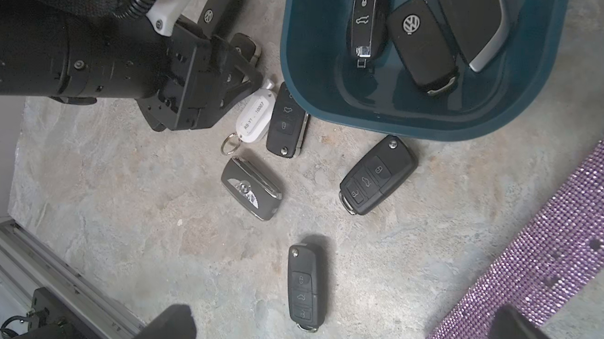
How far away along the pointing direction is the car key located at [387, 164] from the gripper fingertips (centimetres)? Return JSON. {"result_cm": 14.3}
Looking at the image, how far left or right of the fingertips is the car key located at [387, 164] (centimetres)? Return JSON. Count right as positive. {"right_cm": 3.4}
